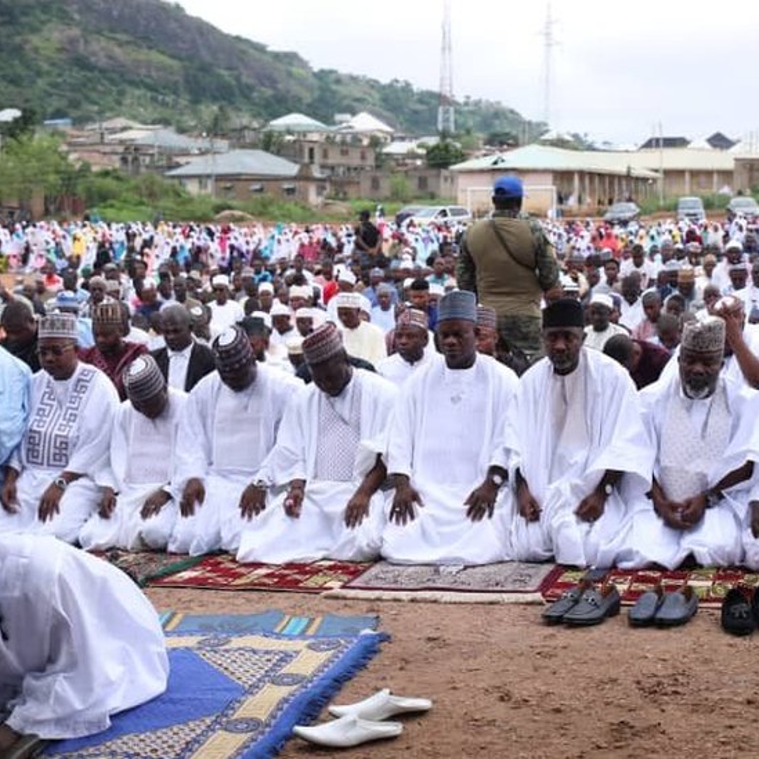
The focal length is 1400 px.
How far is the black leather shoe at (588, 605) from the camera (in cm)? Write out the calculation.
Edge pixels: (563, 623), (620, 593)
Actual span parallel to the image plane ~ 25.3 cm
Apparent span = sqrt((620 - 563)**2 + (623 - 593)**2) = 64 px
Depth = focal length * actual span / apparent span = 1400 * 25.3 / 64 = 553.4 cm
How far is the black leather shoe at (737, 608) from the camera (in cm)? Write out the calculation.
Edge pixels: (737, 587), (737, 636)
Actual span parallel to the image plane ~ 18.2 cm
Apparent span = 636 - 587 = 49 px
Depth = focal length * actual span / apparent span = 1400 * 18.2 / 49 = 520.0 cm
